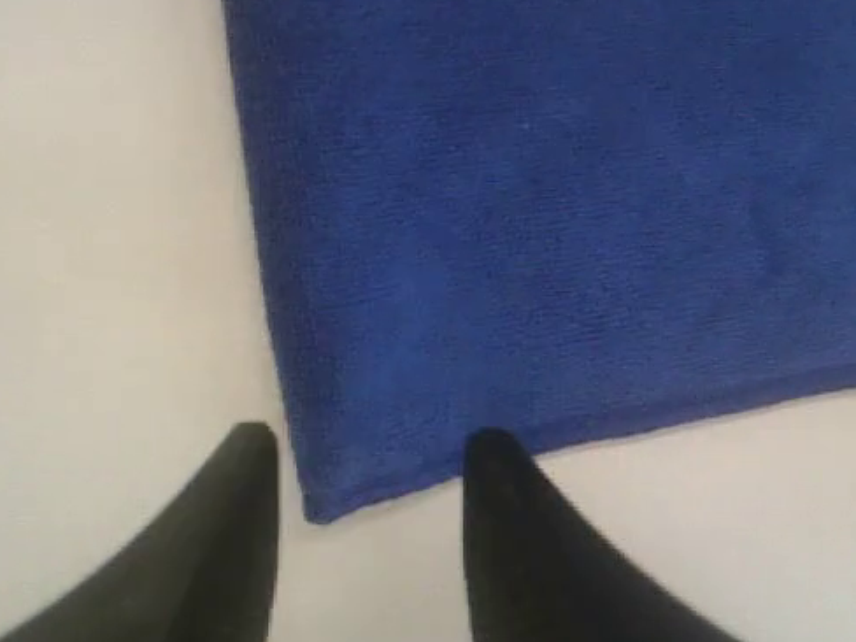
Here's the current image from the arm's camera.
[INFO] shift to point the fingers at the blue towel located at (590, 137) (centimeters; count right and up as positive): (+4.3, +3.7)
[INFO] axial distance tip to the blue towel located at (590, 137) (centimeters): 6.0
